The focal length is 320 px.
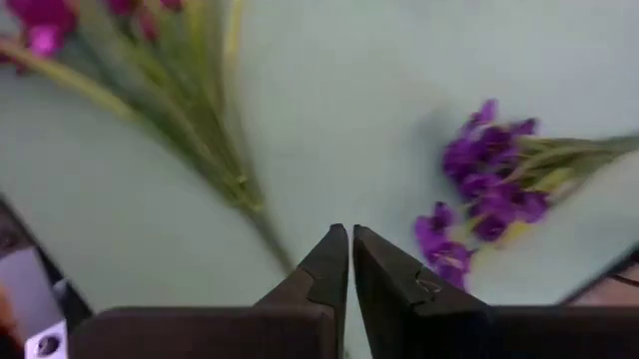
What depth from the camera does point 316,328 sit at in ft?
0.11

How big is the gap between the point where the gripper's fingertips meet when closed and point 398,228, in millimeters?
144

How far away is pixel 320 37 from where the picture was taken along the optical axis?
0.674ft

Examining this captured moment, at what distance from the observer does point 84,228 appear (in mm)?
189

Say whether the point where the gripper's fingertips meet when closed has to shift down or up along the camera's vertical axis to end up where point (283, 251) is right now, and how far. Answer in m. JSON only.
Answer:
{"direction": "down", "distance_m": 0.029}

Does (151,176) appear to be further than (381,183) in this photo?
No

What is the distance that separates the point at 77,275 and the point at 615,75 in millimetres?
428

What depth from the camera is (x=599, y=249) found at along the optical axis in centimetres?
30.2

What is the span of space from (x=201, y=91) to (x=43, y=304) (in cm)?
14.3

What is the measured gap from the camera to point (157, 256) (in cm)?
20.2

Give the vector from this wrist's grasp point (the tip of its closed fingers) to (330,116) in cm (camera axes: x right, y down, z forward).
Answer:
(-0.4, -6.3, 10.6)

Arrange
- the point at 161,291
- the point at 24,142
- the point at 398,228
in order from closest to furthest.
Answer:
the point at 24,142 < the point at 161,291 < the point at 398,228

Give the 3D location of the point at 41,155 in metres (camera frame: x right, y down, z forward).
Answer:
(-0.156, -0.015, 0.177)

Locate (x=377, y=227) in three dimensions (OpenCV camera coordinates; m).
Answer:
(0.041, 0.034, 0.240)

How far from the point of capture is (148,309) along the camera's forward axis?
0.04 metres

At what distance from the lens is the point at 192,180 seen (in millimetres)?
200

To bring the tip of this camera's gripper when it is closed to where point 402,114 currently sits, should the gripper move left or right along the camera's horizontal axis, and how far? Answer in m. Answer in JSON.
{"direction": "right", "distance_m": 0.047}

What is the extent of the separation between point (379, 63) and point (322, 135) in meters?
0.06

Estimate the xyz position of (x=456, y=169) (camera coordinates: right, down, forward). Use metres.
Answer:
(0.096, -0.010, 0.230)

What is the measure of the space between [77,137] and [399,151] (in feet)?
0.66

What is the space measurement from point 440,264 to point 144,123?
22.1cm

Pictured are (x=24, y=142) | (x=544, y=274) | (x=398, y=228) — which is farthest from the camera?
(x=544, y=274)

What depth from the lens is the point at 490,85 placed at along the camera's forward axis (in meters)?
0.24

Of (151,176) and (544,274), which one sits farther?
(544,274)

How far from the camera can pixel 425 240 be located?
0.795 feet

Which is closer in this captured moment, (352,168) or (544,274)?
(352,168)
